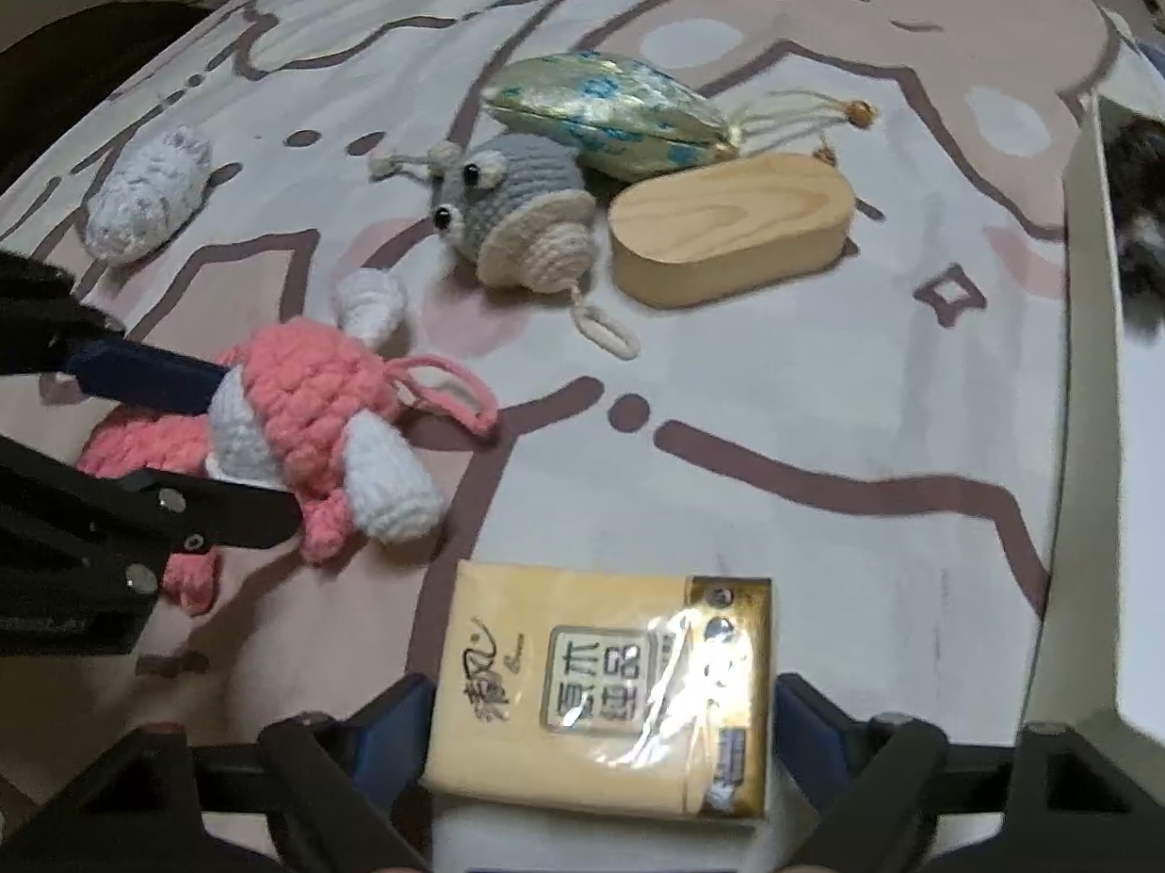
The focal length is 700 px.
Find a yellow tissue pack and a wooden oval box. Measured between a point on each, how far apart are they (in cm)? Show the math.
Yellow tissue pack: pixel (611, 693), depth ≈ 12.9 cm
Wooden oval box: pixel (700, 234), depth ≈ 21.9 cm
Offset across the image ≈ 12.9 cm
Depth offset = 21.9 - 12.9 = 9.0 cm
Straight-line distance = sqrt(offset across the image^2 + depth offset^2) = sqrt(12.9^2 + 9.0^2) = 15.7 cm
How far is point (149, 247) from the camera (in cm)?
24.9
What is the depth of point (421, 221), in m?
0.25
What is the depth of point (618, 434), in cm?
20.7
